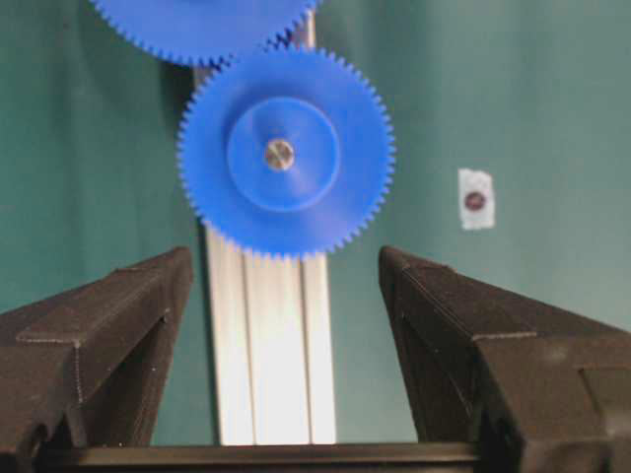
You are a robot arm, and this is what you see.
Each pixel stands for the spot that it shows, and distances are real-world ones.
The Euclidean distance from the point at <447, 109> to the point at <481, 164> measures 35 millimetres.
The Euclidean distance from the point at <591, 87> to the point at <64, 271> measures 307 millimetres.
The Euclidean distance from the point at <74, 219> to the point at <495, 432> measures 312 millimetres.
The point at <596, 144> has a depth from the camera of 335 millimetres.
The point at <591, 87> appears at a camera distance of 331 millimetres.
In terms of distance to the camera, between the point at <74, 219> and the point at <495, 432> the larger belongs to the point at <74, 219>.
In this image, the depth of the point at <64, 271> is roughly 357 millimetres.
